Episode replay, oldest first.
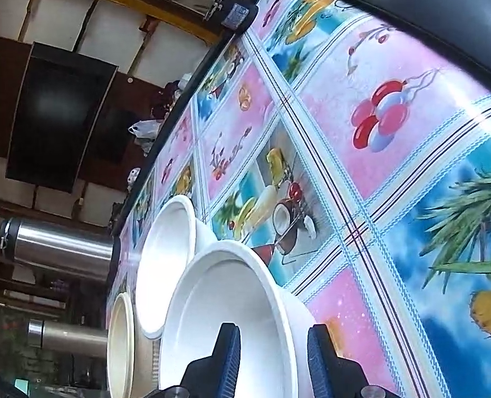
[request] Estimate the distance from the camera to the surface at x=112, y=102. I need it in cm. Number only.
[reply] 227.9
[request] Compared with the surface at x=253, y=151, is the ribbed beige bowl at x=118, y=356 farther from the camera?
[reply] Yes
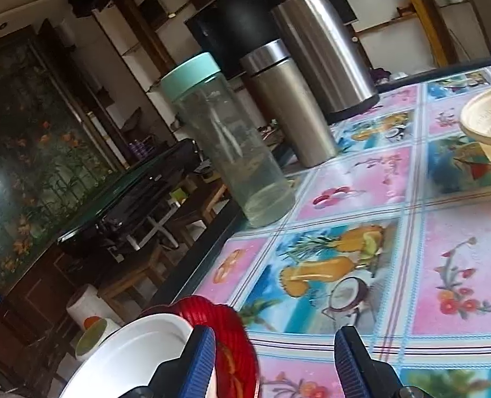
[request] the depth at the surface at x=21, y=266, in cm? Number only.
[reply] 231.3
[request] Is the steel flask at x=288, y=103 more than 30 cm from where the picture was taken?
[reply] Yes
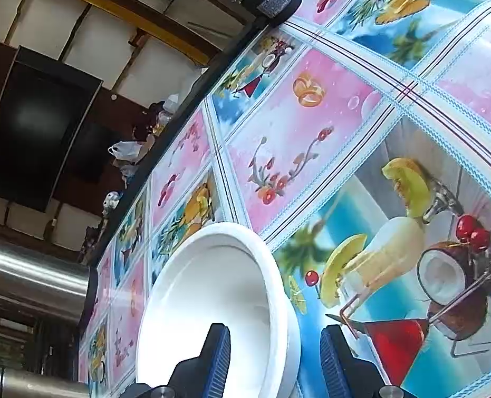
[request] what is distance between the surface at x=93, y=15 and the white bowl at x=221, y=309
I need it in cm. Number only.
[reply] 222.5
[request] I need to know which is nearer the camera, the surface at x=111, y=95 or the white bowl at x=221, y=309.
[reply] white bowl at x=221, y=309
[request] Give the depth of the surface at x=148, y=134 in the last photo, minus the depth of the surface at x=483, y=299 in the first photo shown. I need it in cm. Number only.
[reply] 213.7
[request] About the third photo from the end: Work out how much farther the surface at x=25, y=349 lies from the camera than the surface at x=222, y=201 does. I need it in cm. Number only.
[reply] 223.7
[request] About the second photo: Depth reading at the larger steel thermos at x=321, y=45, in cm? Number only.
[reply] 53.4
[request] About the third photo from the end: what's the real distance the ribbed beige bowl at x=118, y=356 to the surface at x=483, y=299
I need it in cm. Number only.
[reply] 42.9
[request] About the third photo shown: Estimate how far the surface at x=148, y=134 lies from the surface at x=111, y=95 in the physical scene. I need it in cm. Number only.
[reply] 40.7
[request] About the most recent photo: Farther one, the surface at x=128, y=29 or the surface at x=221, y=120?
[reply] surface at x=128, y=29
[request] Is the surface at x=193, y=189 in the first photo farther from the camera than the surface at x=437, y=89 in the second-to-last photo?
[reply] No
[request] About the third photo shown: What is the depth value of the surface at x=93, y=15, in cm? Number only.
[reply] 171.0
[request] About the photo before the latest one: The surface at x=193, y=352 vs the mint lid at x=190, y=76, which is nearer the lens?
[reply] surface at x=193, y=352
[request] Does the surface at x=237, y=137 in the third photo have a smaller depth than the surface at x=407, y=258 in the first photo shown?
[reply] No
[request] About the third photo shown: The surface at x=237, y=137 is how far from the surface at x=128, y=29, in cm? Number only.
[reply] 203.6
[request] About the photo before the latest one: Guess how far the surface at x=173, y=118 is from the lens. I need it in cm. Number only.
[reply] 318.5
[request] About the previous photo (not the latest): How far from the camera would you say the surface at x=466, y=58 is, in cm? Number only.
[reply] 170.4
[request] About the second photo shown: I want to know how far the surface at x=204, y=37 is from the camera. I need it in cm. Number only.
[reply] 249.1
